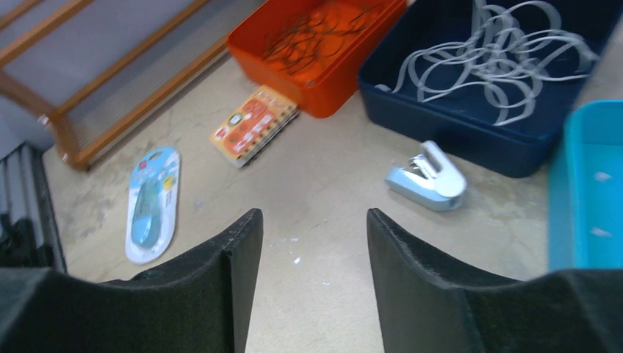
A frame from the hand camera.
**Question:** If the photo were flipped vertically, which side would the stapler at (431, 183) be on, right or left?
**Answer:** right

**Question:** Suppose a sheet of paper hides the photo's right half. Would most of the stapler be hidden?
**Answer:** yes

